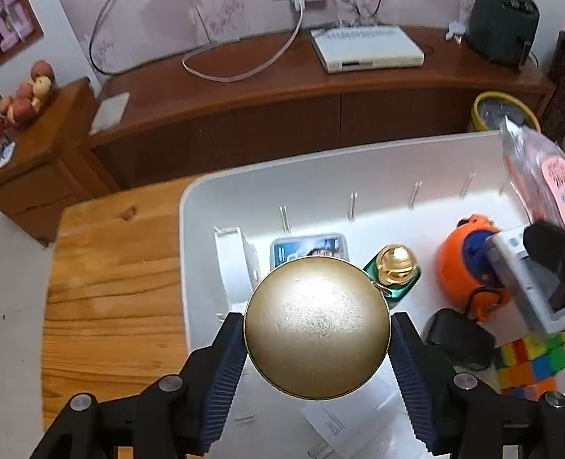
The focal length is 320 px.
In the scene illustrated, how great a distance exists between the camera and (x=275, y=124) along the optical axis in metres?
0.952

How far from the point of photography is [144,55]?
1.026 m

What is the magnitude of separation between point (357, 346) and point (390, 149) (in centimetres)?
16.0

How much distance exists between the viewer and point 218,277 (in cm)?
23.5

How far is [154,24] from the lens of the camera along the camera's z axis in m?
0.922

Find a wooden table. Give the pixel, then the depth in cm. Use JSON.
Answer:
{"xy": [116, 287], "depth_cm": 27.6}

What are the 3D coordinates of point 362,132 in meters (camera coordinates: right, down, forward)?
(0.262, -0.327, 1.018)

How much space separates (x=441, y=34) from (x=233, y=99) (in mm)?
847

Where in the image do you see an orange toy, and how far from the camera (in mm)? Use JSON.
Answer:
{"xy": [466, 261], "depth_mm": 211}

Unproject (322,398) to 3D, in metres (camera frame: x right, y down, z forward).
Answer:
(0.012, 0.057, 0.097)

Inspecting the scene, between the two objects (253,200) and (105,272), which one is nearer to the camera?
(253,200)

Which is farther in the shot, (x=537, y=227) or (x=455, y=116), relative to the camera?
(x=455, y=116)

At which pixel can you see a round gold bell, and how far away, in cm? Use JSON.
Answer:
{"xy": [317, 326], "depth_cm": 10.1}

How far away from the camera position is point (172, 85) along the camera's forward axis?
931mm

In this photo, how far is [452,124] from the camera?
0.992 metres

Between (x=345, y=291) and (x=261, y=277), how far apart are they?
0.544 feet

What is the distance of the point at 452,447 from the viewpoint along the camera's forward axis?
0.055 m

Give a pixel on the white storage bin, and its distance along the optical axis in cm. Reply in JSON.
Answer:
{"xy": [262, 188], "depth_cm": 23.0}

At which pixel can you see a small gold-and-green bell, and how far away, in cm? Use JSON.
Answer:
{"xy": [395, 268], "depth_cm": 20.9}

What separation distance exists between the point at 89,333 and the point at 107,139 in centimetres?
82.8

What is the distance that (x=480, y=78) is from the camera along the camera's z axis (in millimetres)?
813

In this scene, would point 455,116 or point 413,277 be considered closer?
point 413,277

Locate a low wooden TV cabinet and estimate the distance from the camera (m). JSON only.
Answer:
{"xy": [314, 83], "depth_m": 0.835}
